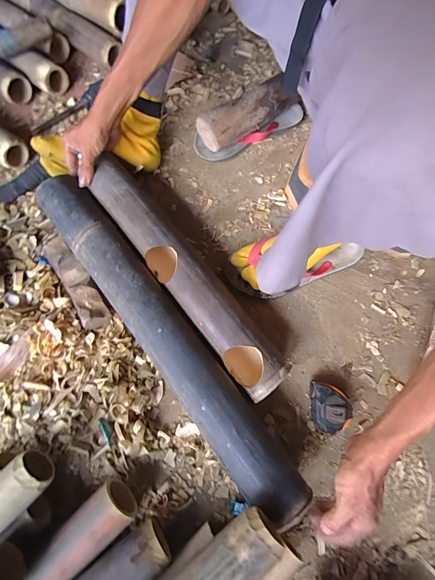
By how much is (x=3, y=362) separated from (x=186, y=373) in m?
0.292

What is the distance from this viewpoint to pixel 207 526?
0.413m

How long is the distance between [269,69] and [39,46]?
17.93 inches

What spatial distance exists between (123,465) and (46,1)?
86.4cm

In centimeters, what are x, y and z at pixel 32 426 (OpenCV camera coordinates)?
(-28.0, 20.6, 46.6)

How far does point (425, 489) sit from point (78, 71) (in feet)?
3.168

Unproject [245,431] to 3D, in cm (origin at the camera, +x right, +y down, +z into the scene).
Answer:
(3.7, 18.6, 40.6)

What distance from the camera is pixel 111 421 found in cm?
46.4

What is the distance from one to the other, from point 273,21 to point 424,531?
71.8 cm

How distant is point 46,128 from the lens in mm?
600

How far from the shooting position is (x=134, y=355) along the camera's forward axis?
1.646ft

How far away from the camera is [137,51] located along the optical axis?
38.4cm

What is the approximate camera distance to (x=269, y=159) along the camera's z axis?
23.96 inches

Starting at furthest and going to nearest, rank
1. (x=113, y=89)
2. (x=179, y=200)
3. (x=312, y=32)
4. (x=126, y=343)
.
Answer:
(x=179, y=200) > (x=126, y=343) > (x=113, y=89) > (x=312, y=32)

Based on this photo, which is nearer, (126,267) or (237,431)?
(237,431)

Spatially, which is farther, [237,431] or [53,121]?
[53,121]

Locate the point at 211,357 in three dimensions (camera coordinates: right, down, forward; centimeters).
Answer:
(-0.8, 9.8, 45.1)

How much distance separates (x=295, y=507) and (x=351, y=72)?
0.440 meters

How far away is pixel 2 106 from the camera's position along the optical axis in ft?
1.993

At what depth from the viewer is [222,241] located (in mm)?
563

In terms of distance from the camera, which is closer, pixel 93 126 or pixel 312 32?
pixel 312 32

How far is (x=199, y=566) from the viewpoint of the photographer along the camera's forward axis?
34.2 cm

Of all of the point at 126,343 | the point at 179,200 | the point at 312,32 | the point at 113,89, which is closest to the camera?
the point at 312,32
